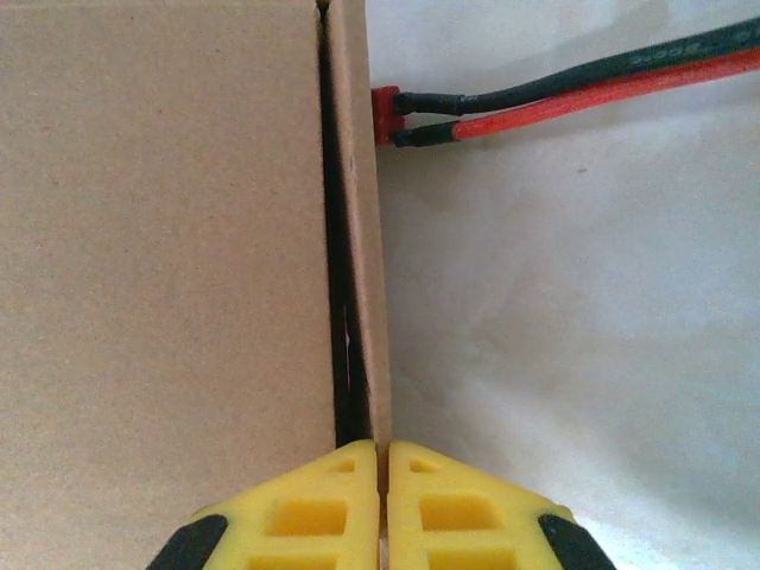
If this photo were mirrored left to right, would the part of the box located at (194, 293) end up on the right half?
yes

Turning the picture 90 degrees clockwise into portrait, which half would hold the box located at (194, 293), the top or bottom?
top

